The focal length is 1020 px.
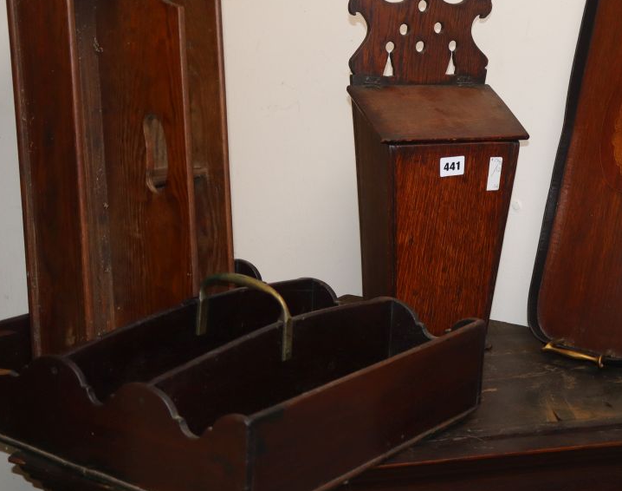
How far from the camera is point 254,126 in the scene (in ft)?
7.48

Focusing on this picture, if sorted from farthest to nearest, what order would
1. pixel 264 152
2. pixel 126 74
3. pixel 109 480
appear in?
pixel 264 152 > pixel 126 74 > pixel 109 480

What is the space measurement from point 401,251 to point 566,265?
1.30ft

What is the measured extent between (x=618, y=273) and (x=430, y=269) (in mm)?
373

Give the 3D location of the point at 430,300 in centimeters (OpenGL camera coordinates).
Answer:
(20, -9, -171)

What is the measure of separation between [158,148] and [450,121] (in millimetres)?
477

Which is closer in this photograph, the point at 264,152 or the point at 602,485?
the point at 602,485

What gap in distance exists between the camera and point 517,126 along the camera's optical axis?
169 cm

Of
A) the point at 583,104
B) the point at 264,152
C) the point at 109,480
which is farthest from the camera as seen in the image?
the point at 264,152

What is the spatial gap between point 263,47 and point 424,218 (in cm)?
75

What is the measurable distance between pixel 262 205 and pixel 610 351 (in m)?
0.86

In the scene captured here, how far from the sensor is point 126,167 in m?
1.53

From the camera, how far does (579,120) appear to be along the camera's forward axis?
1.87m

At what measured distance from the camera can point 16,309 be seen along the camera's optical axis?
1.85 meters

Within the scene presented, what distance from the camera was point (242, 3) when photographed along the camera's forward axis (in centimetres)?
223

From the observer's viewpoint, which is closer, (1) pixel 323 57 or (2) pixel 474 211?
(2) pixel 474 211

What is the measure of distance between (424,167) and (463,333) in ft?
0.96

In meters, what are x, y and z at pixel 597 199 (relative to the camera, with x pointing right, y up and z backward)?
(0.52, 0.08, -1.84)

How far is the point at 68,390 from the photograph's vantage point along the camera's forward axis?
50.3 inches

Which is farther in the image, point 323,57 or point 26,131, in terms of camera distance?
point 323,57

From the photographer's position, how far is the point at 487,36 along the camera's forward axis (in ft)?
6.58

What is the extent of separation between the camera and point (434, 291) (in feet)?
5.60

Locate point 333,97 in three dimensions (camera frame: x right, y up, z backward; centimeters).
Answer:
(5, 32, -218)
